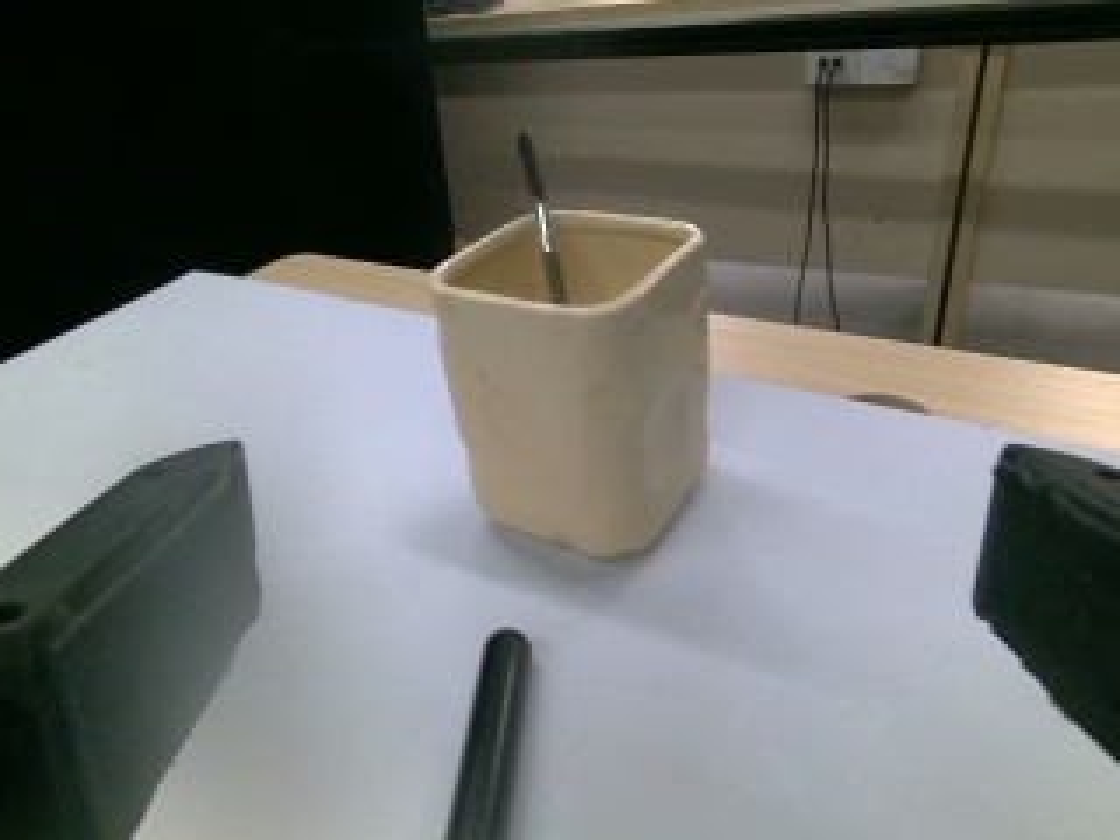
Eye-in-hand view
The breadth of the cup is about 94 mm.
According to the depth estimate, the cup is 241 mm from the camera.
